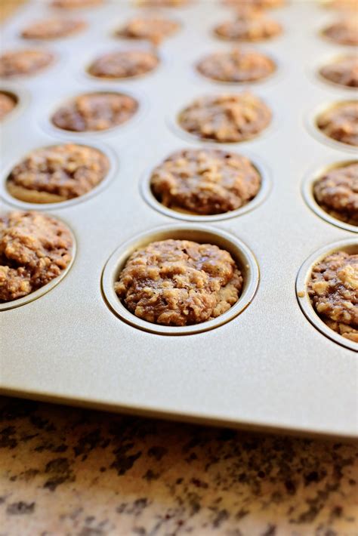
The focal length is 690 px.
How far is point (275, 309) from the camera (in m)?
0.222
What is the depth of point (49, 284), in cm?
23.6
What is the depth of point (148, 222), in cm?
25.7
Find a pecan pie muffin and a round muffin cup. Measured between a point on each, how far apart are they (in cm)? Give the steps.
Pecan pie muffin: pixel (180, 283), depth ≈ 23.3 cm
Round muffin cup: pixel (181, 234), depth ≈ 25.4 cm
Offset in the image plane ≈ 1.8 cm
Depth offset = 25.4 − 23.3 = 2.1 cm
Straight-line distance = √(offset in the image plane² + depth offset²) = √(1.8² + 2.1²) = 2.8 cm
